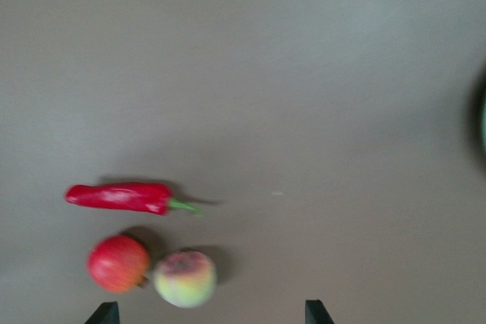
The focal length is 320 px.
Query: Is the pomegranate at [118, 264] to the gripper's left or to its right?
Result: Confirmed: left.
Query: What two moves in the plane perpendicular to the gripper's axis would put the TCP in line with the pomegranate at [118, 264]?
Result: Move 13.5 centimetres to the left and 6.1 centimetres down.
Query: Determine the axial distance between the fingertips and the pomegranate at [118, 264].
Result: Roughly 23.7 centimetres ahead of the tips.
